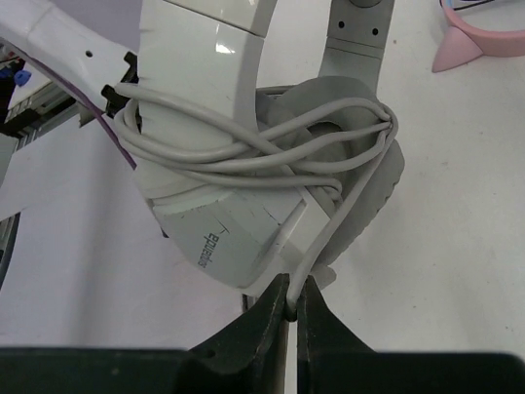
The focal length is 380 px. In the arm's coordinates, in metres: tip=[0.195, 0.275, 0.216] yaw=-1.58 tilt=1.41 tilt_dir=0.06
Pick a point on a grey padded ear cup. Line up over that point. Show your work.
Grey padded ear cup: at (318, 87)
Spot straight below the gripper: (407, 370)
Gap right in the picture: about 0.003 m
Gap up in the picture: about 0.132 m
Picture right, in the arm's axes = (cos(yaw), sin(yaw)) = (cos(-1.58), sin(-1.58)) = (-0.009, -1.000)
Picture up, in the arm's axes = (-sin(yaw), cos(yaw)) = (1.000, -0.009)
Move = gap right * picture right + gap up * picture up = 0.003 * (-0.009, -1.000) + 0.132 * (1.000, -0.009) = (0.132, -0.004) m
Goal = tip + move = (0.195, 0.275) + (0.132, -0.004) = (0.327, 0.271) m
Length of the move = sqrt(0.132^2 + (-0.004)^2) = 0.132 m
Already lined up (within 0.02 m)? 0.132 >= 0.02, so no
